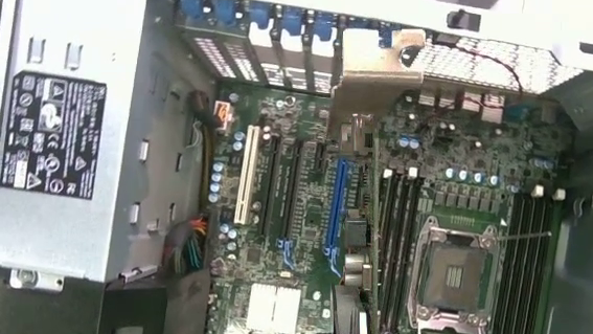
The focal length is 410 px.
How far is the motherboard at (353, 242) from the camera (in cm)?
37.2
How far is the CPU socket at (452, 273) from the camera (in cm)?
36.8
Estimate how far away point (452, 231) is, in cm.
37.4
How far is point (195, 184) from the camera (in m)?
0.353
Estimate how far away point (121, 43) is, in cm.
22.2
